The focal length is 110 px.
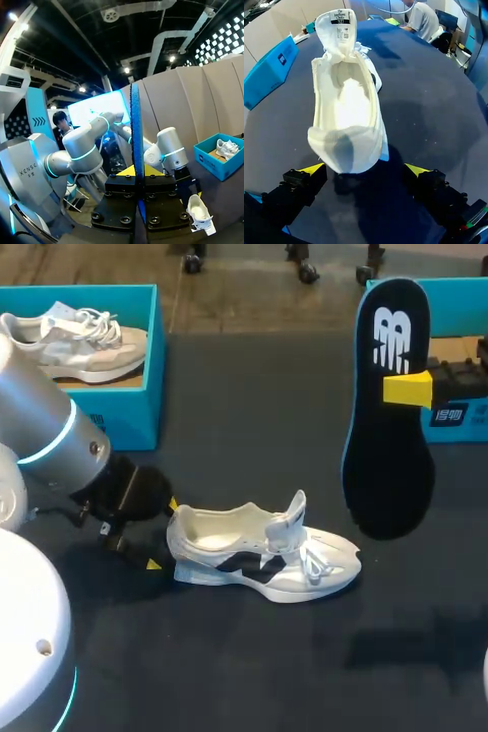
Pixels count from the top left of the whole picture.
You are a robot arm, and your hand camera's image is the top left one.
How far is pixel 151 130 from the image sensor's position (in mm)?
1993

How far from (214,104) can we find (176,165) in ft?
7.40

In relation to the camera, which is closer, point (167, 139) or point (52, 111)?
point (167, 139)

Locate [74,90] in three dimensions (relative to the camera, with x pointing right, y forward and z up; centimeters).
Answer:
(-256.5, 518.1, 164.6)

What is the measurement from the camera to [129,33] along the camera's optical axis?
3.09 meters

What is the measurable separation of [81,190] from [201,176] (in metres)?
2.72

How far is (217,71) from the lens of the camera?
1.37 m

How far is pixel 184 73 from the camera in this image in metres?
1.59

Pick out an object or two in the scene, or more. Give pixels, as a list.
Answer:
- shoe [199,211]
- insole [135,132]

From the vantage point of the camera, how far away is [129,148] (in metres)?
2.20

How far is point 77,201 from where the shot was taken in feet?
5.47

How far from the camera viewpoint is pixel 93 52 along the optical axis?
11.767 feet

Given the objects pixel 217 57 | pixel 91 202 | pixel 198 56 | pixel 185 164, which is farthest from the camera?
pixel 198 56

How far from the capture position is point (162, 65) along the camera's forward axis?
16.367 feet

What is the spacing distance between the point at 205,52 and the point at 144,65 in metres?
3.36

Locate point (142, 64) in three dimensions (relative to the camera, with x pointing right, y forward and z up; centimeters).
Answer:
(98.5, 507.0, 307.1)

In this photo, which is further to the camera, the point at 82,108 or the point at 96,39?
the point at 96,39

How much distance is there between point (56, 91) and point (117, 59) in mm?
3551
